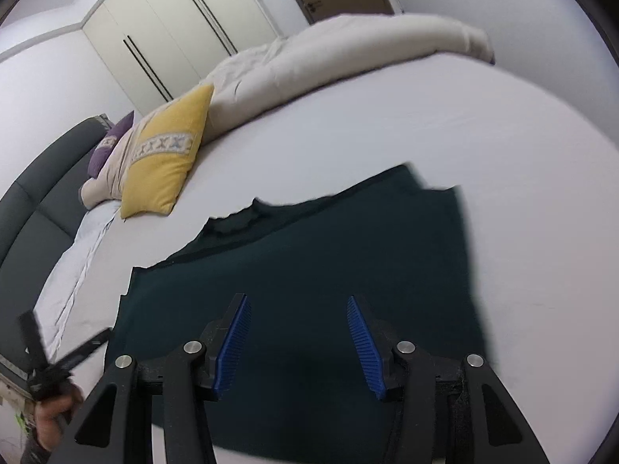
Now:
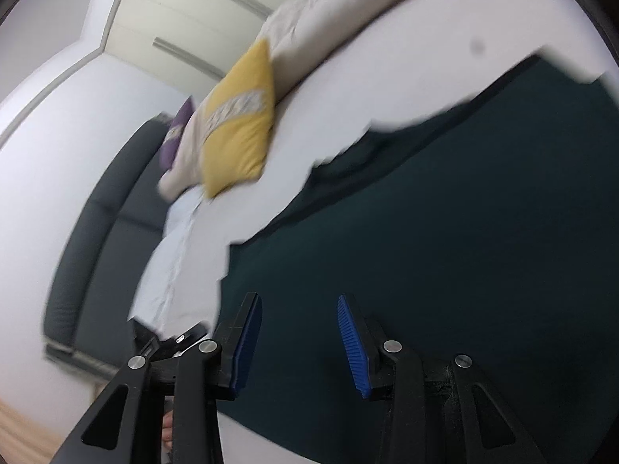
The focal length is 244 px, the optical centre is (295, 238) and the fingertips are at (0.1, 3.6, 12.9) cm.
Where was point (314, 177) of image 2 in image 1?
[208, 227]
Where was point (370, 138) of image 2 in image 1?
[254, 208]
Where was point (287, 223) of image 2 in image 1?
[182, 261]
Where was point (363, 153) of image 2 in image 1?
[247, 219]
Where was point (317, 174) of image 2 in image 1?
[211, 226]
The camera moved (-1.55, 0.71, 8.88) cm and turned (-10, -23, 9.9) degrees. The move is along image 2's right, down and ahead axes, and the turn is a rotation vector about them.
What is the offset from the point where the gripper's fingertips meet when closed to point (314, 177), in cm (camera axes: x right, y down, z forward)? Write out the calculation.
Same point in image 1: (208, 227)
Lens distortion: too large to triangulate
Estimated depth ≈ 30.4 cm
Right of the camera ≈ 2.4 cm
Down from the camera ≈ -7.8 cm
Offset = (right, down, depth) − fingertips = (2.4, -7.8, 30.4) − (0.1, 3.6, 12.9) = (2.3, -11.4, 17.5) cm
Would the fingertips close on that exact spot? no
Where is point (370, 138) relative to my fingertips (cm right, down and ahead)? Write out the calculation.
Same point in image 1: (254, 208)
Lens distortion: too large to triangulate
Estimated depth ≈ 24.1 cm
Right of the camera ≈ 8.1 cm
Down from the camera ≈ -10.8 cm
Offset = (right, down, depth) − fingertips = (8.1, -10.8, 24.1) − (0.1, 3.6, 12.9) = (8.0, -14.4, 11.2) cm
Would the fingertips close on that exact spot? no
